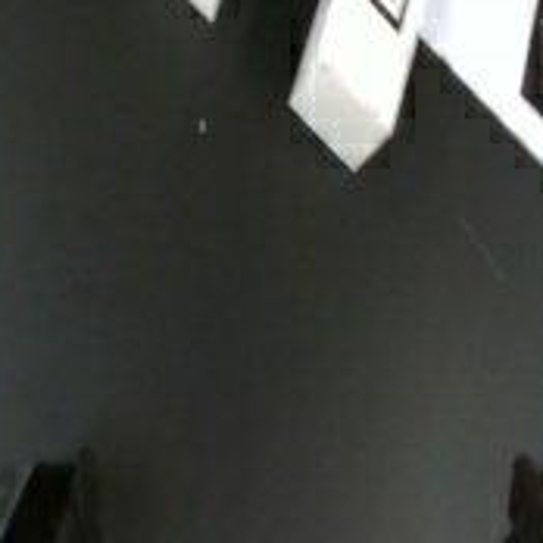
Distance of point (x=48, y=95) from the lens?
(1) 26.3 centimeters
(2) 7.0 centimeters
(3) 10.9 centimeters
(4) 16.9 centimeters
(4)

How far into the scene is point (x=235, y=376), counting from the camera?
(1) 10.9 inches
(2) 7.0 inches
(2)

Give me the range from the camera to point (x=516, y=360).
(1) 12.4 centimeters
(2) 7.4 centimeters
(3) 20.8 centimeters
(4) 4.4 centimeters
(3)

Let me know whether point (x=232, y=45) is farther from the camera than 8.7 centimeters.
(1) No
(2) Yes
(2)

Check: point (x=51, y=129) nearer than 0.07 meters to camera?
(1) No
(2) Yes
(1)

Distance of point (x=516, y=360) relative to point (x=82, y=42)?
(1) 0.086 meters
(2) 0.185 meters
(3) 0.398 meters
(2)

